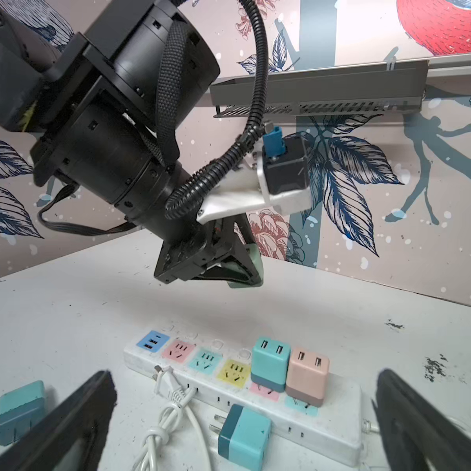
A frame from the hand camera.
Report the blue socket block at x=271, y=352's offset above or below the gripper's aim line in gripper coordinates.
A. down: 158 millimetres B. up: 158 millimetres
A
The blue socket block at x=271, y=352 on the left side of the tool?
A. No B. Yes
A
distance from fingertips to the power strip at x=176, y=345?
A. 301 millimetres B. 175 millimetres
A
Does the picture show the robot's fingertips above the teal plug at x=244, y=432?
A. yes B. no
A
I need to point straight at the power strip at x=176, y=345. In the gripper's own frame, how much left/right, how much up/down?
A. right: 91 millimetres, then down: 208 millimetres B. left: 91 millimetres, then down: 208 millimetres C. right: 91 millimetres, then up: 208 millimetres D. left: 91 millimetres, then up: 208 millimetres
B
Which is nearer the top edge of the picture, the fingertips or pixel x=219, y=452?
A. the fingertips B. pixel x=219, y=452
A
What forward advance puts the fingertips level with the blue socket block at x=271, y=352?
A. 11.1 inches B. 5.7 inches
B
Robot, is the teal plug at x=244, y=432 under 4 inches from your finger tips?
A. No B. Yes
A
